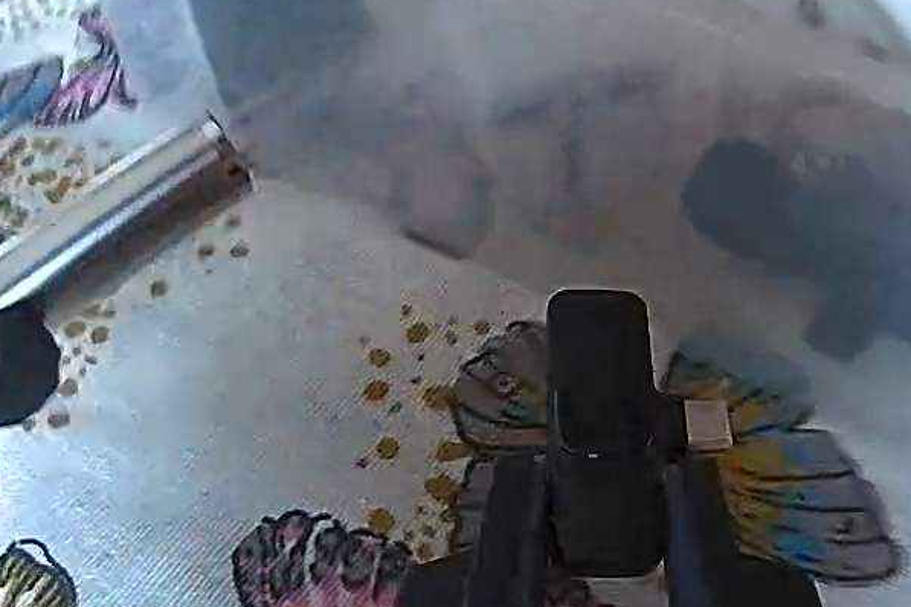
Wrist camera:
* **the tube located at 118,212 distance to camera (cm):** 12.7
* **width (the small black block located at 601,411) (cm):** 1.8
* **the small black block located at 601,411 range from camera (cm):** 12.7
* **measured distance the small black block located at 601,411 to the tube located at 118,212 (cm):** 7.6
